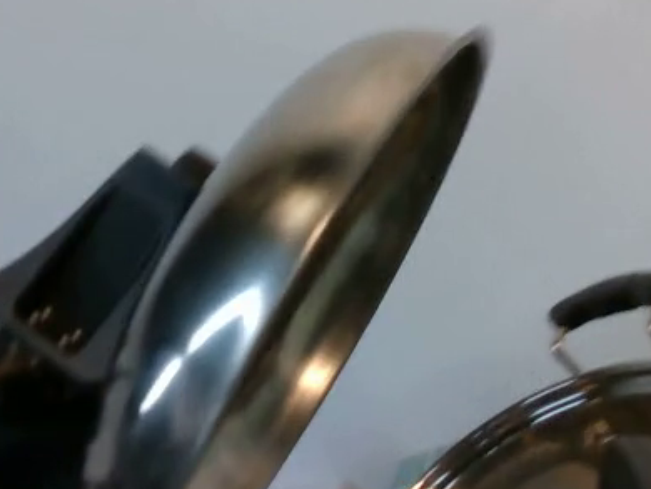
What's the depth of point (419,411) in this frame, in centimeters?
85.6 cm
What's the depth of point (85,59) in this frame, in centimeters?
70.0 cm
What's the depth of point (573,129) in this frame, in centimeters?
66.0 cm
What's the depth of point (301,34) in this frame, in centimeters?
65.5 cm
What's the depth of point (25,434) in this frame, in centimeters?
31.9 cm
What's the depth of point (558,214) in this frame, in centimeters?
70.5 cm
